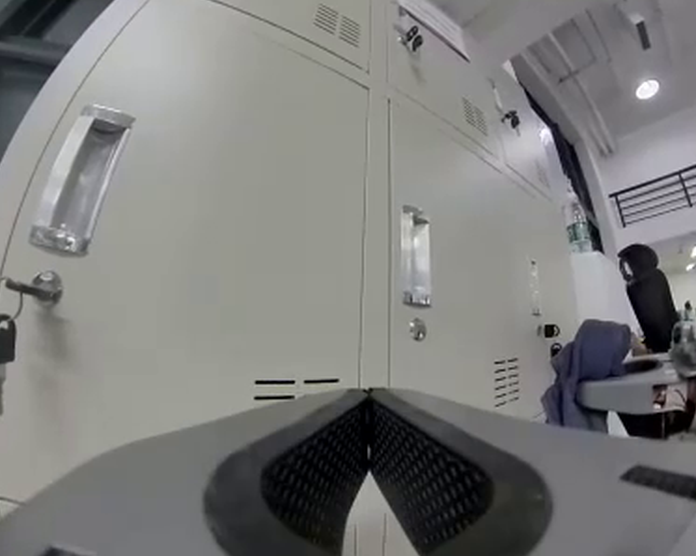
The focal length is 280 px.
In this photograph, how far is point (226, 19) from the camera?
207 millimetres

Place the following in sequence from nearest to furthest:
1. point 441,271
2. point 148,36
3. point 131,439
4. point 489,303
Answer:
point 131,439 → point 148,36 → point 441,271 → point 489,303

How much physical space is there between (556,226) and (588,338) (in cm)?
48.6

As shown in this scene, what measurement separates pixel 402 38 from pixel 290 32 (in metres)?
0.231

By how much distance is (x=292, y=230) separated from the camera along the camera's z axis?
0.220 m

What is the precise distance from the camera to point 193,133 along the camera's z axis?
7.31 inches

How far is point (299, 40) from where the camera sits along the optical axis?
251mm

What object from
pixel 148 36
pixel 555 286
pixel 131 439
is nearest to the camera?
pixel 131 439

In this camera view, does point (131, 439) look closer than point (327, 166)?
Yes

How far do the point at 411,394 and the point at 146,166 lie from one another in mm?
214

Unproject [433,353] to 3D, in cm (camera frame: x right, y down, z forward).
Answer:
(8.7, 7.9, 28.1)

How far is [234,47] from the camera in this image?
0.209 m

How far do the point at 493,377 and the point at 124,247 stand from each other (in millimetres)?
401

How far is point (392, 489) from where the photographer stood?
0.093 metres

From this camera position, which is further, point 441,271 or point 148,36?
point 441,271

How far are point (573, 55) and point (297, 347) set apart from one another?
5.314 meters

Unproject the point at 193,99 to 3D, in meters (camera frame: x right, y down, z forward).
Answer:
(-0.128, -0.140, 0.186)

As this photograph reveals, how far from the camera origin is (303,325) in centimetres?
21.4

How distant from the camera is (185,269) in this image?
0.175m

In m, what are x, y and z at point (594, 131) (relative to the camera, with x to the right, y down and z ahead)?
(4.395, -2.516, 3.551)

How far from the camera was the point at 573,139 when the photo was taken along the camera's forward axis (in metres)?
3.818

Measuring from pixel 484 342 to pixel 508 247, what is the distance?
17.3 cm

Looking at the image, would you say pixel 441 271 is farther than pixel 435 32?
No
